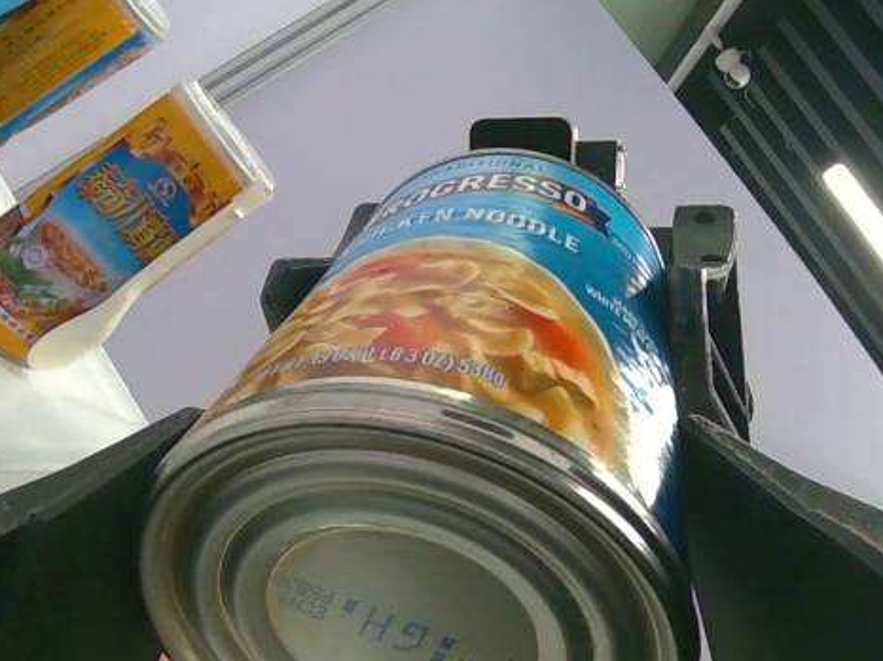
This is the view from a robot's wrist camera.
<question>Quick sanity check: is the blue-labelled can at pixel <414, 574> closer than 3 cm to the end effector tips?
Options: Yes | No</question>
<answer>No</answer>
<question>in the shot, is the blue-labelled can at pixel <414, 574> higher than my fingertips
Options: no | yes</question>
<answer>no</answer>
